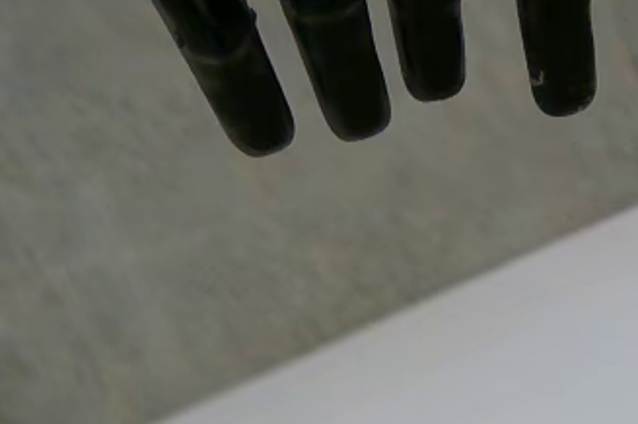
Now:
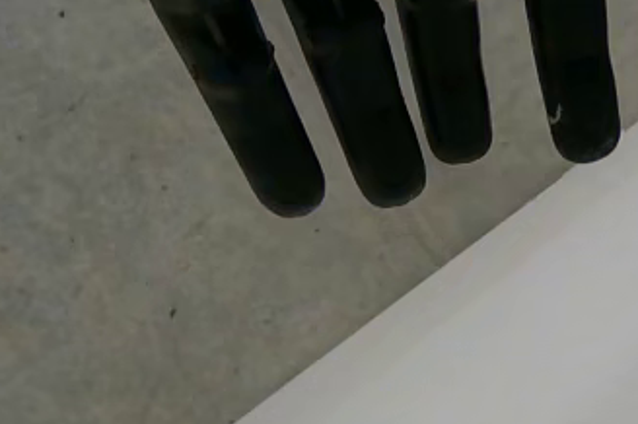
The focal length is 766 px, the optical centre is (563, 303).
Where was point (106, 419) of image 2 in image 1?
[321, 263]
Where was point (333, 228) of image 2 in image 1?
[564, 134]
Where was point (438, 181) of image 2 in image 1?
out of view
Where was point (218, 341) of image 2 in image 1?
[436, 217]
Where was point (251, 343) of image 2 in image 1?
[464, 226]
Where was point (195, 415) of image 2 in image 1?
[398, 281]
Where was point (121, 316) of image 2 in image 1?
[358, 170]
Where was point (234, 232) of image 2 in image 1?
[476, 115]
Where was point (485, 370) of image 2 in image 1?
out of view
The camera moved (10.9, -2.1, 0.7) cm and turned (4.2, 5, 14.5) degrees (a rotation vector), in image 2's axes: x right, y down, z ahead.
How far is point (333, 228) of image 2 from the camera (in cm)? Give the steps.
Match in image 1: (564, 134)
Lens distortion: small
With the camera's turn undone = (564, 134) rotated by (-4.2, -5, -14.5) degrees = (463, 204)
Disparity in x = 463 − 333 = 130 px
Pixels from centre = 463 − 563 = -100 px
Depth = (focal length × move right − pixels from centre × move ahead) / disparity = (766 × 10.9 − (-100) × 0.7) / 130 = (8349.4 − (-70)) / 130 = 8419.4 / 130 = 64.8 cm
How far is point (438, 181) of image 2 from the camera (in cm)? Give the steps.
Match in image 1: out of view, so can't triangulate
Estimated depth ≈ 69.0 cm
